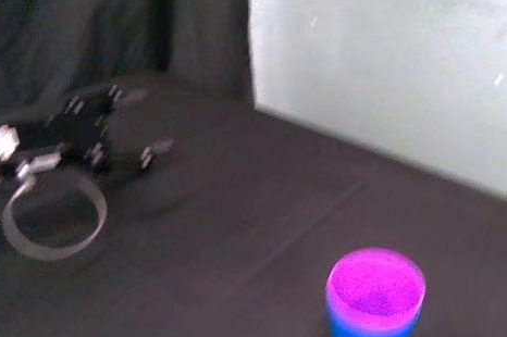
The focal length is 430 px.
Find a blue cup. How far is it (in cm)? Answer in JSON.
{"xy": [376, 285], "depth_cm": 32.0}
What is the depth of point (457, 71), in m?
0.749
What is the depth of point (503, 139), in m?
0.756
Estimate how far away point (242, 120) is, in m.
0.698
